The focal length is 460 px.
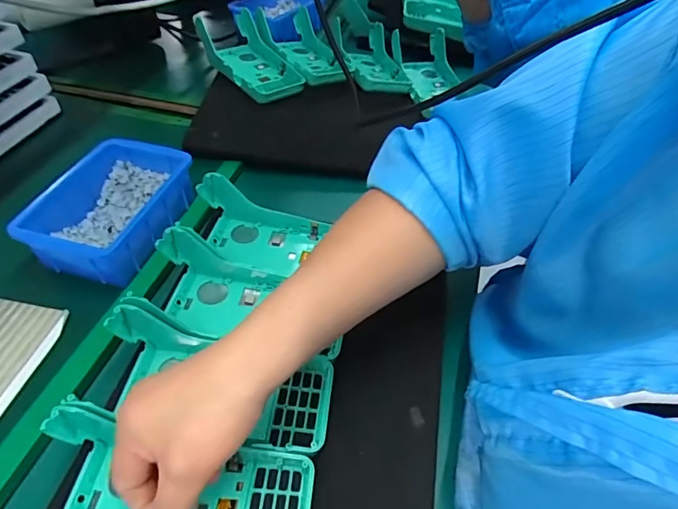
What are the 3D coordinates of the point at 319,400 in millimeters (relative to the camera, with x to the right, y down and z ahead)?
(-15, 114, 354)

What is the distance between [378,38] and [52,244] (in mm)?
584

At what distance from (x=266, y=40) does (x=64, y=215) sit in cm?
40.9

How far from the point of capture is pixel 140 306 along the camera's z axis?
13.60 inches

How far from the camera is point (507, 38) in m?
0.351

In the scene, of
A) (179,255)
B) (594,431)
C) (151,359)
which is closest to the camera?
(594,431)

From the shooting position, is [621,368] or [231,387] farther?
[231,387]

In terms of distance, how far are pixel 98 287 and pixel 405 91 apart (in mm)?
475

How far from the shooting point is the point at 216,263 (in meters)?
0.429

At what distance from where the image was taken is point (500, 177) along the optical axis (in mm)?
287

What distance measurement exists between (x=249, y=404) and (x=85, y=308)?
226 millimetres

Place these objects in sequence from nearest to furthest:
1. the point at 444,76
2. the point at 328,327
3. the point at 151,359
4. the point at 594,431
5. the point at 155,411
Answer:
1. the point at 594,431
2. the point at 155,411
3. the point at 328,327
4. the point at 151,359
5. the point at 444,76

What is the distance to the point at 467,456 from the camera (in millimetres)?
364

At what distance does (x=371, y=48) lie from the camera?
2.556ft

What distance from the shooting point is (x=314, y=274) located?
287 mm

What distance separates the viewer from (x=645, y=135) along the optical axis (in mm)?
211

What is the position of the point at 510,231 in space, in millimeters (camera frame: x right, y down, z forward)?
(115, -15, 301)

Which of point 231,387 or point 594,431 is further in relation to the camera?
point 231,387

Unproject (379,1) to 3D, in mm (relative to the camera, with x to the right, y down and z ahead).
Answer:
(75, -457, 829)

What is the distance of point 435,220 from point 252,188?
11.69 inches

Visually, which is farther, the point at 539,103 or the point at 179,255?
the point at 179,255

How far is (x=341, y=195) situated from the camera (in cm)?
53.7

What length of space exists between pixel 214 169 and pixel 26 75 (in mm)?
247
